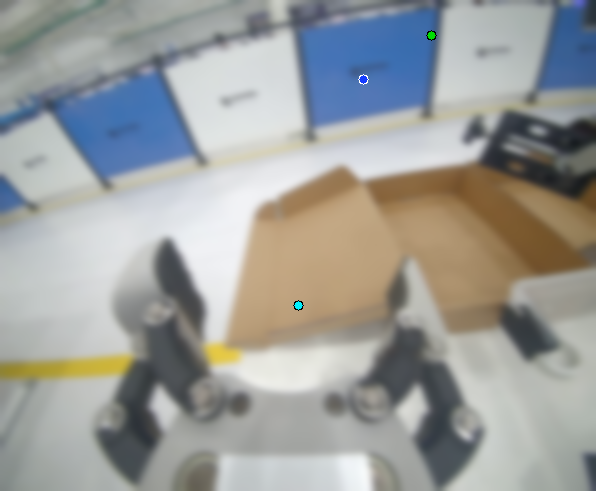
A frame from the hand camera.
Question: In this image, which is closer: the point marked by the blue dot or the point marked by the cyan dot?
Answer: the point marked by the cyan dot

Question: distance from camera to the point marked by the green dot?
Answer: 2.07 m

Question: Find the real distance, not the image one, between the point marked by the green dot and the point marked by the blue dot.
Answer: 0.78 m

